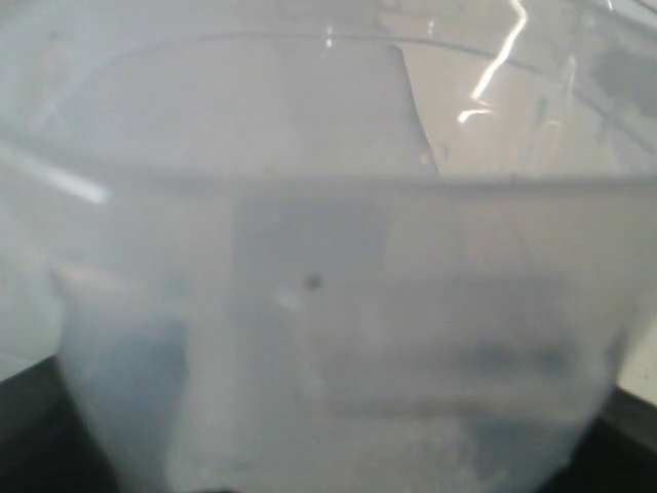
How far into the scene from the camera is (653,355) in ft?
0.83
